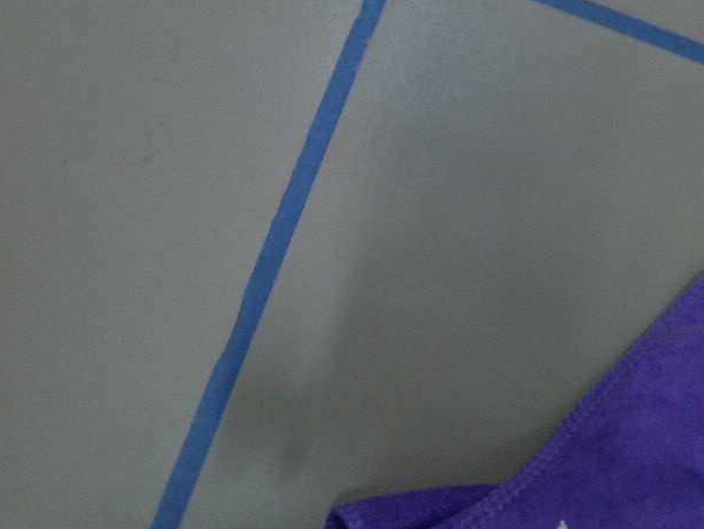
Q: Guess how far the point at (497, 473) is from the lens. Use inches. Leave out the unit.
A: 8.4
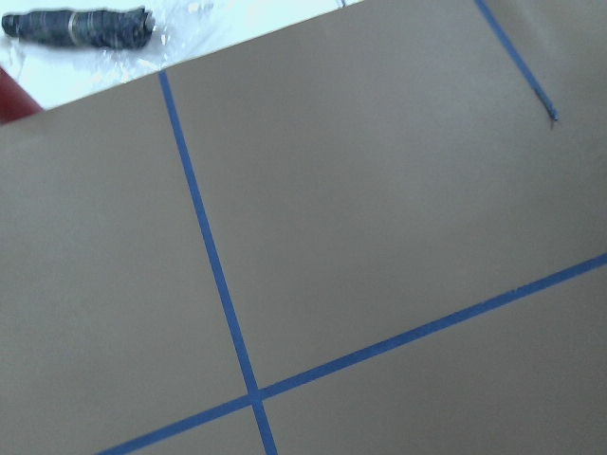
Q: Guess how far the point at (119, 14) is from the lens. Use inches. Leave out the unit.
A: 26.1
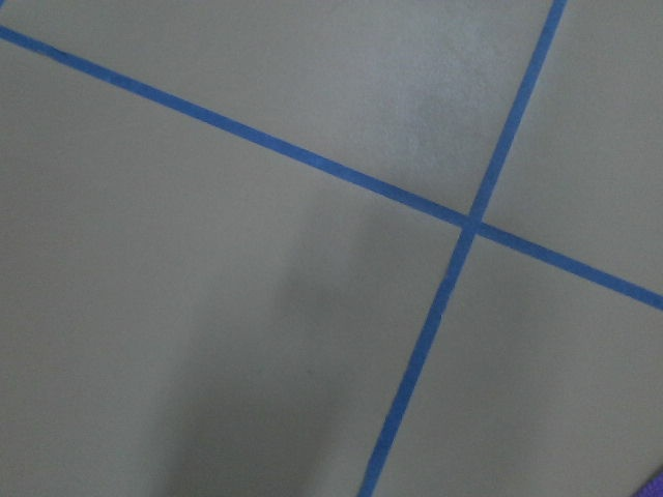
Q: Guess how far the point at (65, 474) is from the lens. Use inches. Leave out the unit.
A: 12.0
